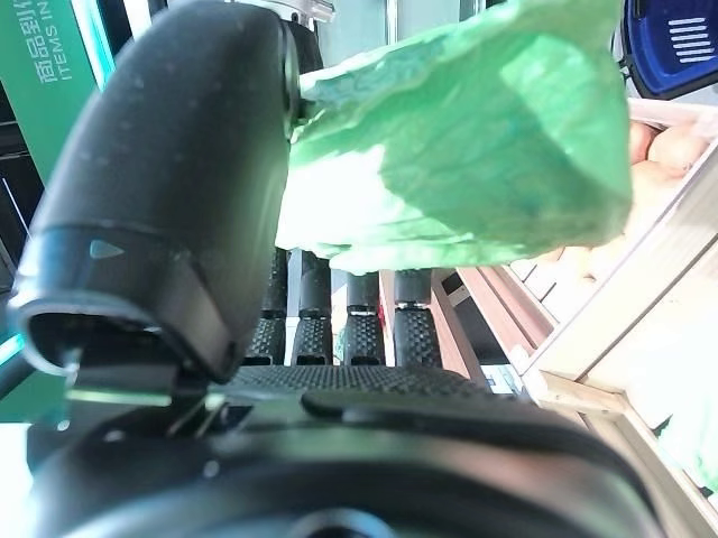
In this image, the depth of point (84, 389) is roughly 48 millimeters.
Relative to the camera, point (106, 232) sits at a depth of 43 millimeters.
Point (650, 345) lies at roughly 327 millimeters from the camera.
In the real scene, point (159, 359) and point (106, 232) are separated by 19 millimeters, point to point.
Point (108, 362) appears at a camera distance of 49 millimeters.
Point (123, 414) lies at roughly 48 millimeters from the camera.
The depth of point (110, 350) is 49 millimeters.
From where the picture was taken, point (159, 359) is about 49 millimeters away.
